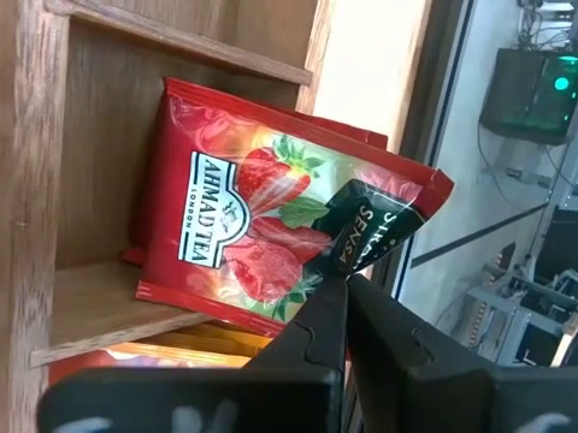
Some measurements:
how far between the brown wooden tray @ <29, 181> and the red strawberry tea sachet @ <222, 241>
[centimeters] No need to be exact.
A straight line from the brown wooden tray @ <29, 181> to the red strawberry tea sachet @ <222, 241> would be 5 centimeters long.
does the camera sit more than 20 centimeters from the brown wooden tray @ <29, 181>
no
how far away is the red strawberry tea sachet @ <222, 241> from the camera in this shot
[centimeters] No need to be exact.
The distance between the lens and the red strawberry tea sachet @ <222, 241> is 11 centimeters.
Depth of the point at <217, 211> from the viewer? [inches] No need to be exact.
The point at <217, 211> sits 4 inches from the camera.
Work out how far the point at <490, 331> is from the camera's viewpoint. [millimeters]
From where the picture was taken, the point at <490, 331> is about 3070 millimeters away.
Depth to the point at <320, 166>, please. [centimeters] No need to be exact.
The camera sees the point at <320, 166> at a depth of 10 centimeters.
